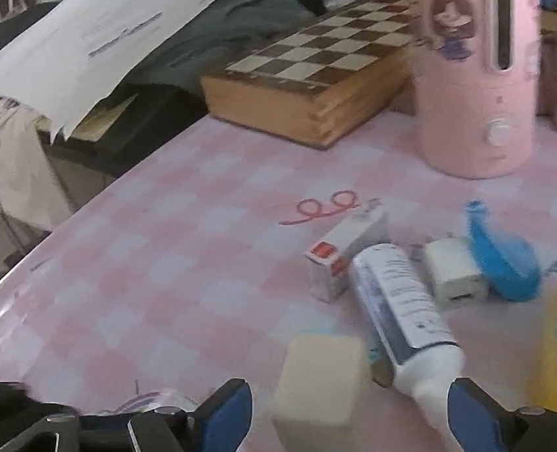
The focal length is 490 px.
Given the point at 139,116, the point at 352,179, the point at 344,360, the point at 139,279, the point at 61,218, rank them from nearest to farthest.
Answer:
the point at 344,360, the point at 139,279, the point at 352,179, the point at 139,116, the point at 61,218

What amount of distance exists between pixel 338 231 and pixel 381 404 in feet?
0.310

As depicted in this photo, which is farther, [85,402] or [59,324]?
[59,324]

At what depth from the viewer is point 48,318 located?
12.10 inches

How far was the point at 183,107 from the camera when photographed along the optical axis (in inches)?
19.34

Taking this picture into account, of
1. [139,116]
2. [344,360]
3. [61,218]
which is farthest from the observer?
[61,218]

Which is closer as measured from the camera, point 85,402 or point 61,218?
point 85,402

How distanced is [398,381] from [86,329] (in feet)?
0.652

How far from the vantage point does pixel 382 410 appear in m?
0.207

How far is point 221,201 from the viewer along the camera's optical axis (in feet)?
1.173

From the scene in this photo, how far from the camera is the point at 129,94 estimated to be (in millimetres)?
523

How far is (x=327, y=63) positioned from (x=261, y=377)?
0.269 m

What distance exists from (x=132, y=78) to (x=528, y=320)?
45.0 centimetres

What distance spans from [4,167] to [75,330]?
0.473m

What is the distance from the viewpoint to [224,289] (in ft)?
0.950

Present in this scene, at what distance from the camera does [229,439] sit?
10.5 centimetres

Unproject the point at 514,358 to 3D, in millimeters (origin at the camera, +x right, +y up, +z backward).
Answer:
(112, -63, -208)

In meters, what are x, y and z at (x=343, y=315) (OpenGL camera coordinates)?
(0.034, -0.047, -0.254)

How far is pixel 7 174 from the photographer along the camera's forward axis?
2.124ft

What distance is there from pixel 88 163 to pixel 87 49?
20.7 cm

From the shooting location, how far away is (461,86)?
0.275 meters

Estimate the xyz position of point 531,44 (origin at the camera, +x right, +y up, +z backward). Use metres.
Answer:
(0.149, 0.115, -0.255)

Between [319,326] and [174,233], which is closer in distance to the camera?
[319,326]
